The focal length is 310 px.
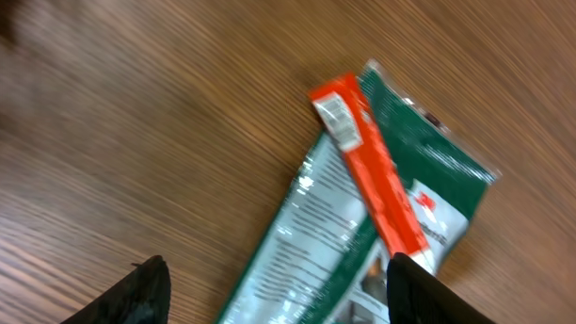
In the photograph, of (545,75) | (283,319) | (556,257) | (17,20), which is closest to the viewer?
(17,20)

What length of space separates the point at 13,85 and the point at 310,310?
21.2 cm

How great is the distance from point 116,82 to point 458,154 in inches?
8.99

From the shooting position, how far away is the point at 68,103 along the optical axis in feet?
0.530

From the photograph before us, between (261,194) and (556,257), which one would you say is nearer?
(261,194)

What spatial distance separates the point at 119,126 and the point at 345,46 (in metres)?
0.146

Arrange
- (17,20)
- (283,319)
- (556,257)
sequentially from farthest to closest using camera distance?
1. (556,257)
2. (283,319)
3. (17,20)

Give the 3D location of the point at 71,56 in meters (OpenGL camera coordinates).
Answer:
(-0.115, 0.056, -0.159)

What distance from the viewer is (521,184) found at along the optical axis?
0.251m

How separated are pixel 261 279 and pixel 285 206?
4.6 cm

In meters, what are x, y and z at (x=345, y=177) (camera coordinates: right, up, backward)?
(0.036, -0.010, -0.193)

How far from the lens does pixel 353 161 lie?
0.598 feet

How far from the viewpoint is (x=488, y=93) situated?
232 mm

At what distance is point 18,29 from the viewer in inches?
6.00

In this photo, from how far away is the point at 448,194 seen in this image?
0.714ft

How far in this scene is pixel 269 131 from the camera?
191mm

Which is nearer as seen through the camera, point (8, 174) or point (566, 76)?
point (8, 174)

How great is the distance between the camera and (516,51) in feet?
0.771

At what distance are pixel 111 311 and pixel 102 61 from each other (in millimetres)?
147

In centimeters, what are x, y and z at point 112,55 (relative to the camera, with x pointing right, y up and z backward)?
(-9.5, 5.8, -16.4)

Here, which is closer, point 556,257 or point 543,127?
point 543,127

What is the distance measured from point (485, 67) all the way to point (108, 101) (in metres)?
0.257

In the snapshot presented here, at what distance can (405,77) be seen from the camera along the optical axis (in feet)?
0.695
